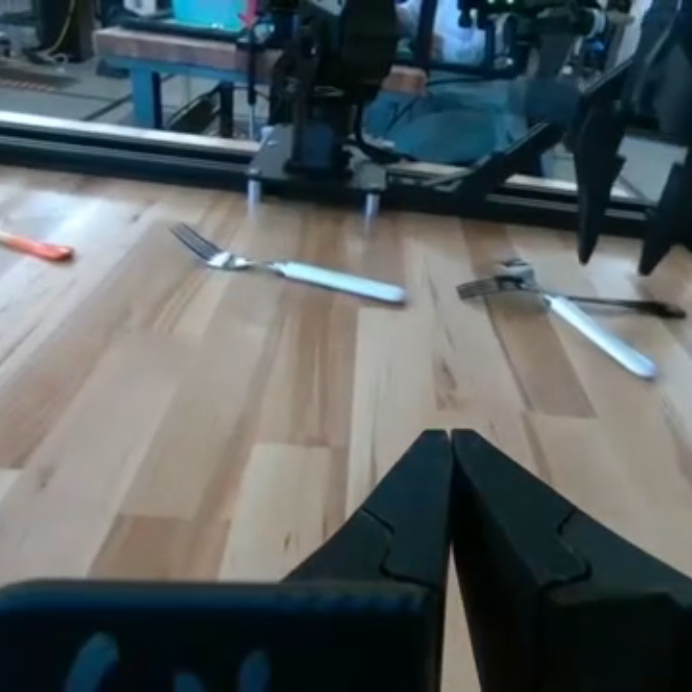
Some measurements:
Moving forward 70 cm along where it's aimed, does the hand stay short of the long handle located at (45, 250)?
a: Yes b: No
b

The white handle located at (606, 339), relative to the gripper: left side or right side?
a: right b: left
a

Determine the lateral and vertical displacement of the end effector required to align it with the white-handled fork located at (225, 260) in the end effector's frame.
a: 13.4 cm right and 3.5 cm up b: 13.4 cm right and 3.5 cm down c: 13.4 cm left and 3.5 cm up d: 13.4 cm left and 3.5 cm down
d

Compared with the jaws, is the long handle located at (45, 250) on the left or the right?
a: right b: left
b

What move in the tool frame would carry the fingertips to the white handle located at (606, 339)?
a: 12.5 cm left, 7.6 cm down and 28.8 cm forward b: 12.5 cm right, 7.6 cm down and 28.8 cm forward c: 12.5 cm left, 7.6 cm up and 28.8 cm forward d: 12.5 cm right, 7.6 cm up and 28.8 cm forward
b

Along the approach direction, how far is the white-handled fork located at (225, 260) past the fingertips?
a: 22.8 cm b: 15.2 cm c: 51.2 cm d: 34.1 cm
d

